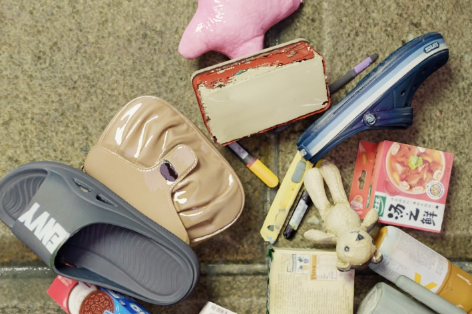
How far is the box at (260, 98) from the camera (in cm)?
79.0
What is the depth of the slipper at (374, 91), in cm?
81.7
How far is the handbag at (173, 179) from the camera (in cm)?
78.7
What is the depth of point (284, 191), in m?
0.843
